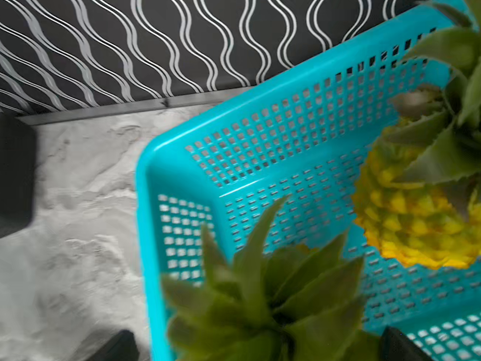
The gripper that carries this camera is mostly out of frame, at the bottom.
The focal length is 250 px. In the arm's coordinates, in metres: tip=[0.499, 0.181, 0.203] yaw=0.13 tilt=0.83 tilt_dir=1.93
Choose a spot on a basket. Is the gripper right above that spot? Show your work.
Basket: at (263, 158)
Spot straight below the gripper: (305, 314)
Offset right in the picture ≈ -0.039 m
Offset up in the picture ≈ 0.161 m
Picture right, in the arm's axes = (cos(yaw), sin(yaw)) = (cos(0.13), sin(0.13)) = (0.992, 0.130)
Picture up, in the arm's axes = (-sin(yaw), cos(yaw)) = (-0.130, 0.992)
Move = offset right × picture right + offset up × picture up = -0.039 × (0.992, 0.130) + 0.161 × (-0.130, 0.992) = (-0.060, 0.155) m
Goal = tip + move = (0.499, 0.181) + (-0.060, 0.155) = (0.439, 0.336) m
Length of the move = √((-0.060)² + 0.155²) = 0.166 m
Lined up (within 0.02 m)? 0.166 ≥ 0.02, so no
